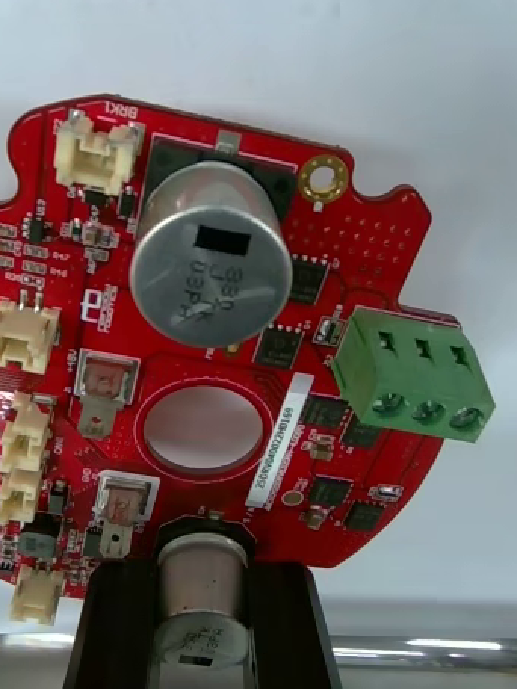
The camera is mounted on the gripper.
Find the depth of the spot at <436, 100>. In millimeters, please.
91
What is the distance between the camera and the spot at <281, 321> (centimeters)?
10.1
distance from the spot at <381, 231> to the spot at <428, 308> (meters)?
0.022
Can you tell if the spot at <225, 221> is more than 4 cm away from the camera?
yes
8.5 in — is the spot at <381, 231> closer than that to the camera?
yes
